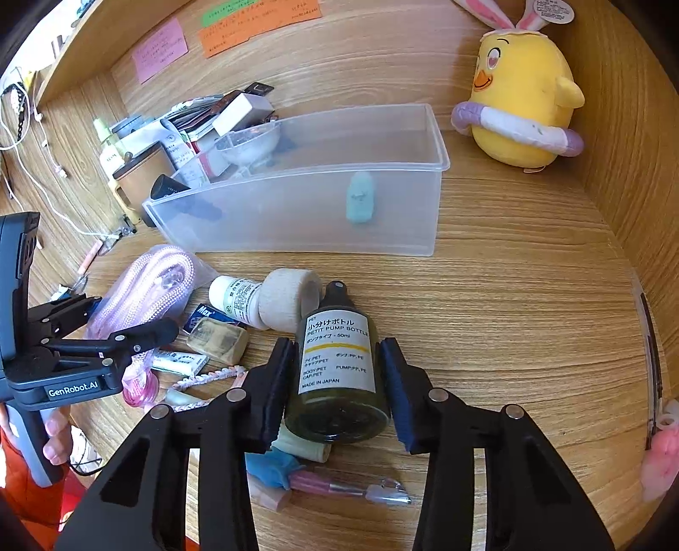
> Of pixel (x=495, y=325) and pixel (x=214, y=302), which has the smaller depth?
pixel (x=495, y=325)
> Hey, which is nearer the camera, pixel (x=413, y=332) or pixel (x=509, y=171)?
pixel (x=413, y=332)
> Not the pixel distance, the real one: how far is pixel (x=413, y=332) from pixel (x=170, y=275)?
173 millimeters
